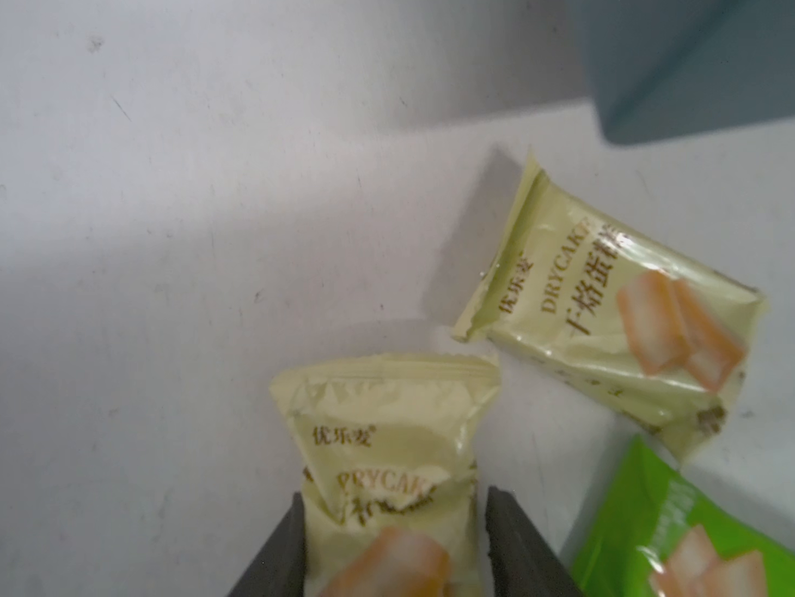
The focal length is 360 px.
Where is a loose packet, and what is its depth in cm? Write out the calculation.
Location: (612, 311)
Edge pixels: (574, 387), (653, 241)
Apparent size = √((653 - 574)² + (387 - 241)²) = 166 px
True size ≈ 4.5 cm
Depth = focal length · true size / apparent size = 360 · 4.5 / 166 = 9.8 cm
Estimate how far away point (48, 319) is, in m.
0.111
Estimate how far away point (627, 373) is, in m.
0.101
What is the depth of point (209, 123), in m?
0.124
